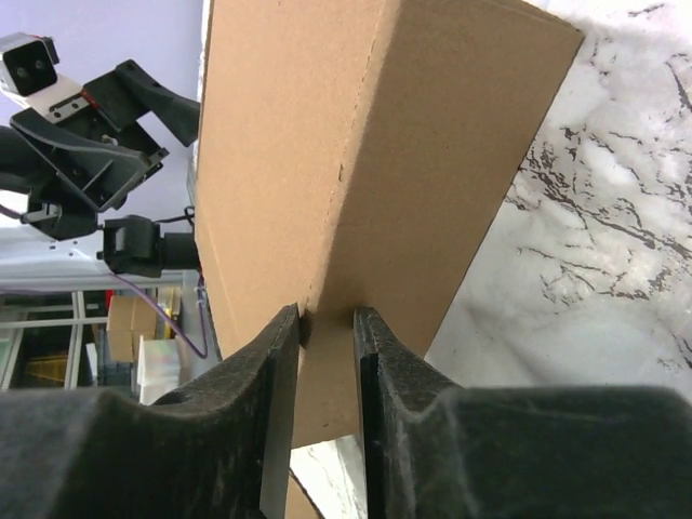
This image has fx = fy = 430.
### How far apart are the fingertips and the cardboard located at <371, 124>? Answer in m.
0.068

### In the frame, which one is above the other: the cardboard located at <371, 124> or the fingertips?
the cardboard located at <371, 124>

